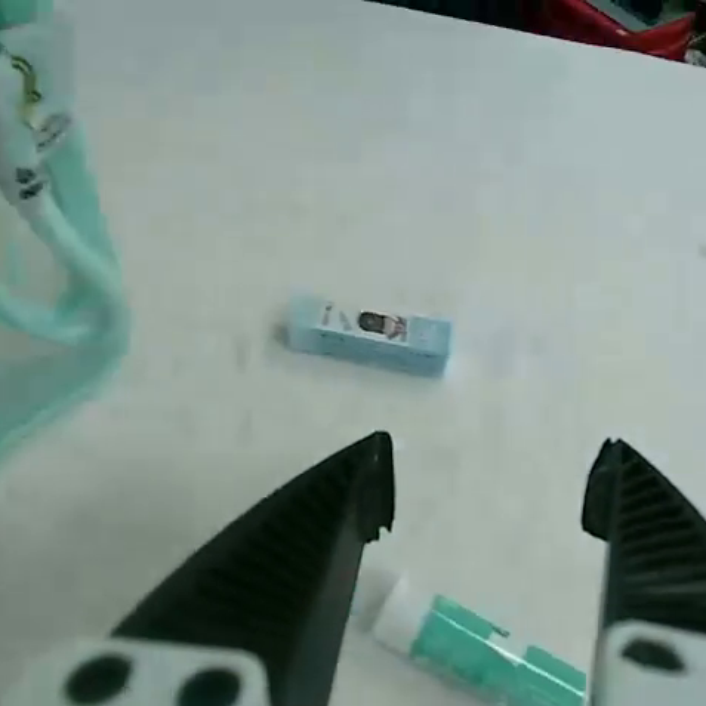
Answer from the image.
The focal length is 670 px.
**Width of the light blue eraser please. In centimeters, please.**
2.1 centimeters

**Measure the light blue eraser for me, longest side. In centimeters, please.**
6.4 centimeters

